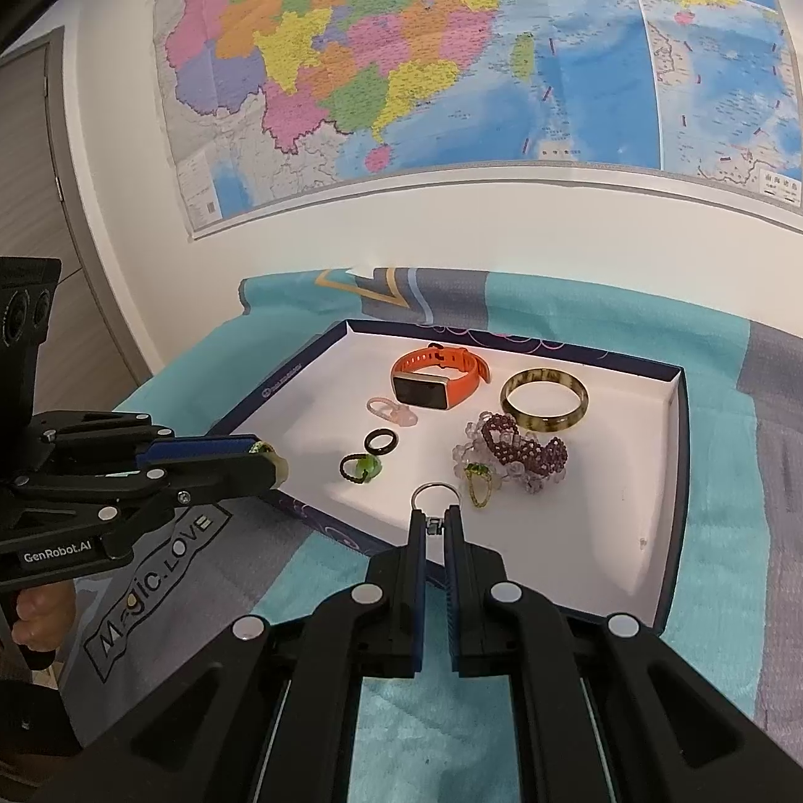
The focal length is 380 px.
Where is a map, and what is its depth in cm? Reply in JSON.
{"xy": [276, 126], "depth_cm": 34.3}
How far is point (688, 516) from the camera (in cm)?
17.0
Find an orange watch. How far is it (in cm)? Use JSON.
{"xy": [414, 388], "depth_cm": 26.6}
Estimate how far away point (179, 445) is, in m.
0.14
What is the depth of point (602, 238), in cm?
27.7
